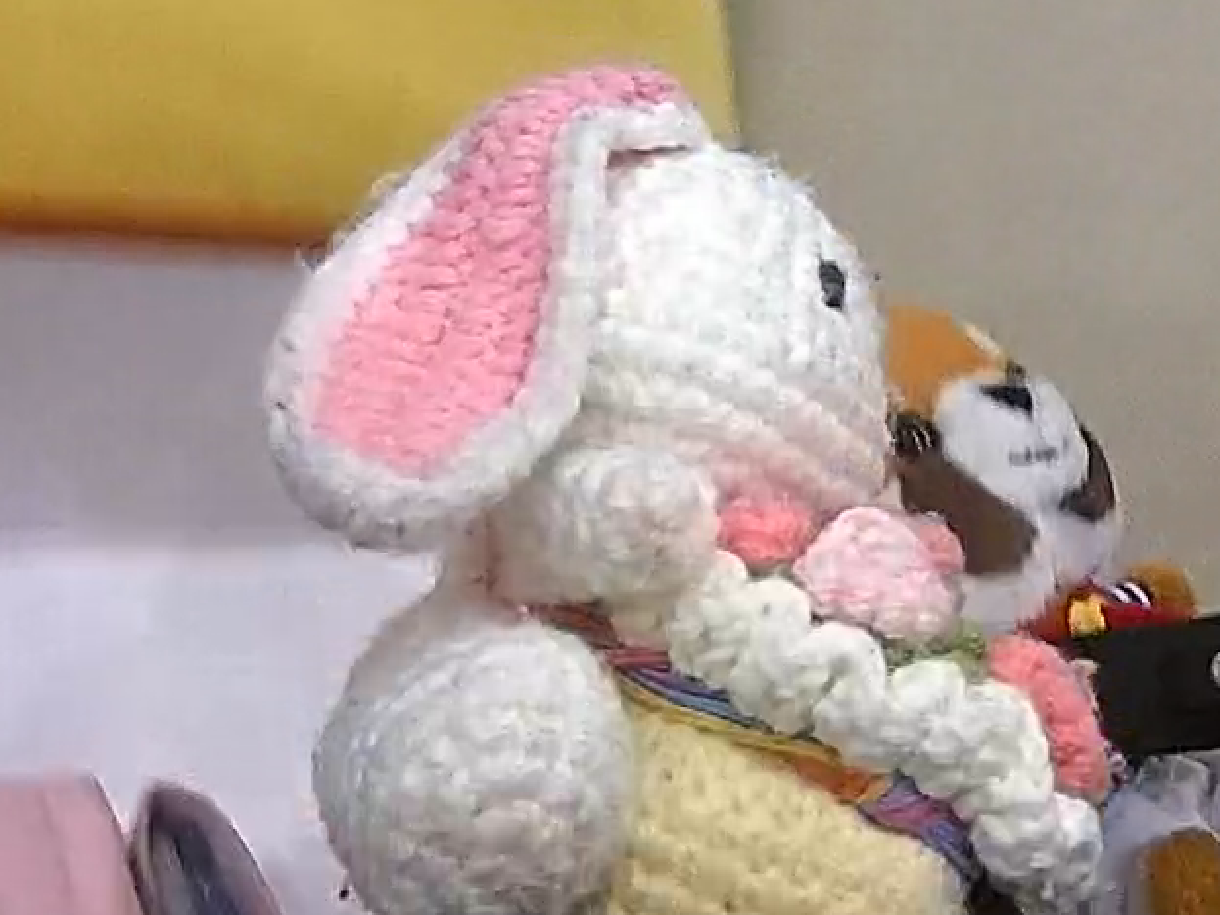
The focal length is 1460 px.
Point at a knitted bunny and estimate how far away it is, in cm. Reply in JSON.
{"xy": [584, 365], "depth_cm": 11.6}
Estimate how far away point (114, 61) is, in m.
0.368
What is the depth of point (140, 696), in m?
0.337
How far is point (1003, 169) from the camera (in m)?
0.510
